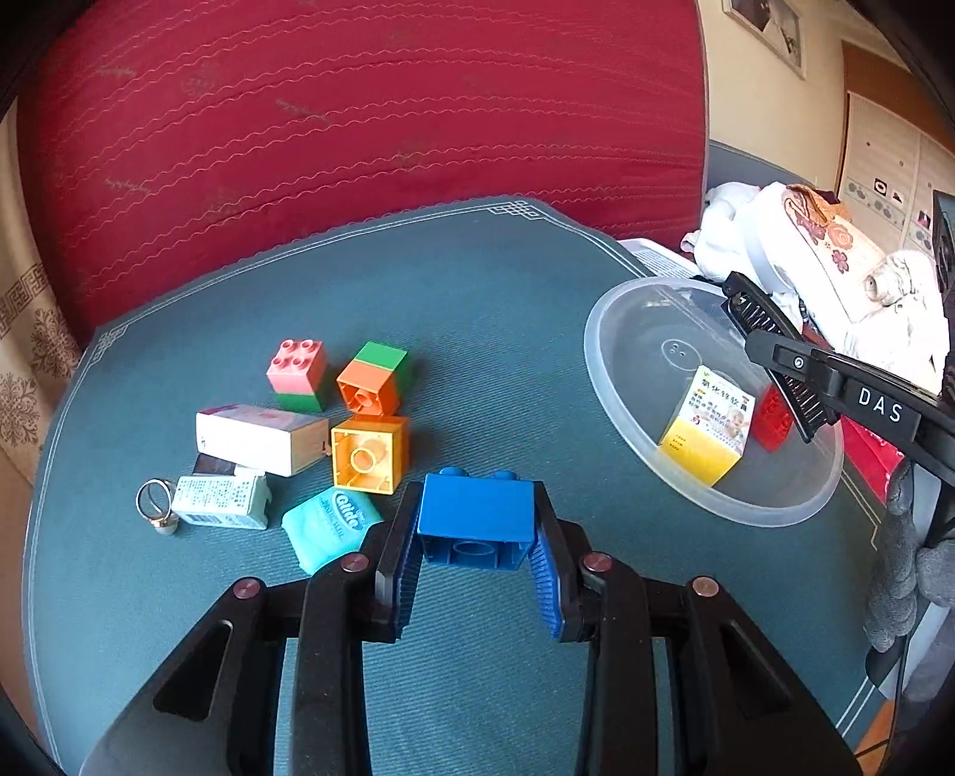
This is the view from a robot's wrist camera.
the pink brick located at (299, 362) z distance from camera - 0.219 m.
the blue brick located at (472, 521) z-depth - 0.093 m.
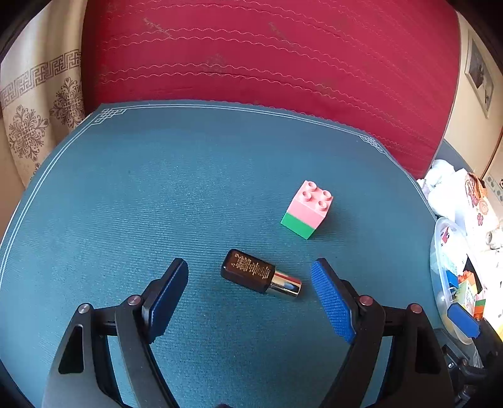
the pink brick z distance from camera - 0.157 m.
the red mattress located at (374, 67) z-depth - 0.397 m.
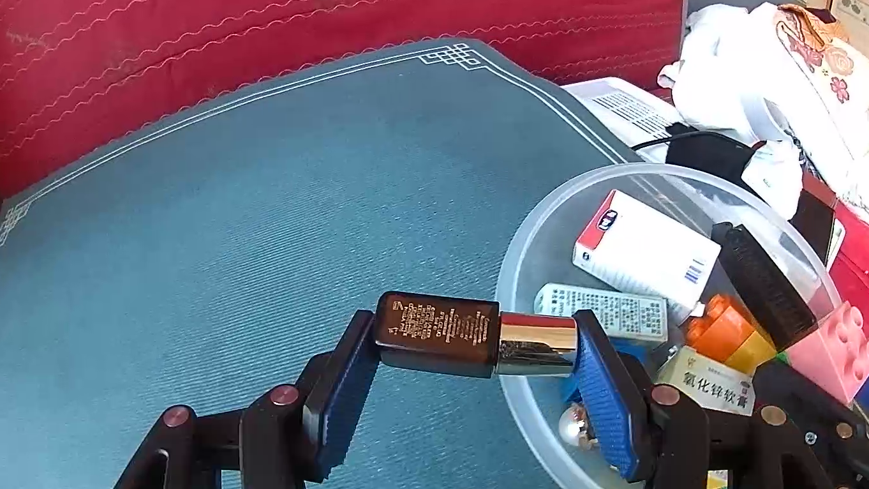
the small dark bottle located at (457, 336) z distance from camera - 0.104 m.
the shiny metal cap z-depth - 0.104 m.
